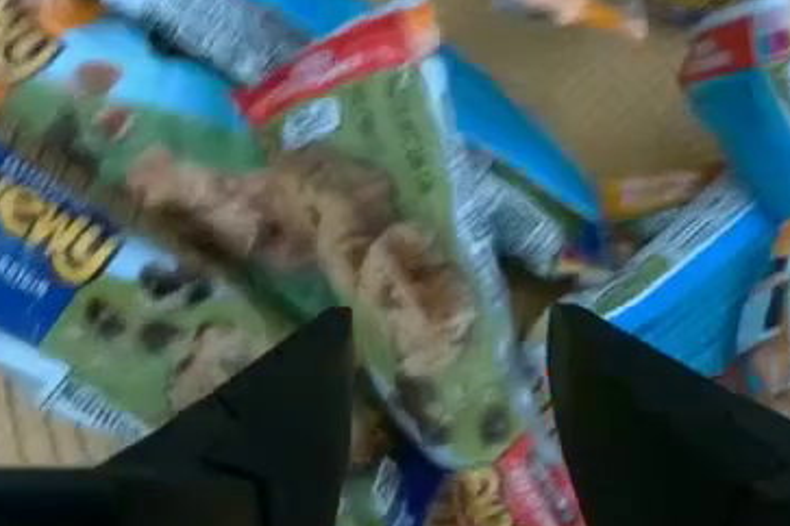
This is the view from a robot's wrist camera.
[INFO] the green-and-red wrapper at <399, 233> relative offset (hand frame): 1 centimeter to the left, 1 centimeter up, 3 centimeters forward.
